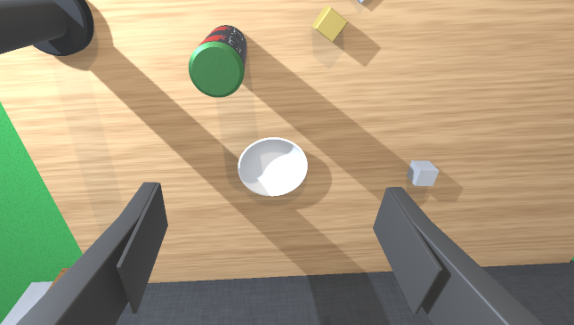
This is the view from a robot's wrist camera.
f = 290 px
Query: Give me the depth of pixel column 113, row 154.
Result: 443 mm
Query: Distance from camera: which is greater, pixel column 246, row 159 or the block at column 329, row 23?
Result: pixel column 246, row 159
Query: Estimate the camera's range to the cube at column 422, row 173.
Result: 484 mm
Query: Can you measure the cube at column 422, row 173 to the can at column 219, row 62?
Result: 375 mm
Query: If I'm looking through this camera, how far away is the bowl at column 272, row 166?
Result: 481 mm
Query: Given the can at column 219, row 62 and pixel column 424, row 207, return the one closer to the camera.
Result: the can at column 219, row 62
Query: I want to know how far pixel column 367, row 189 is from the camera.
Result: 531 mm
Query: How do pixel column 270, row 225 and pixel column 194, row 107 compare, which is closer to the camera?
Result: pixel column 194, row 107
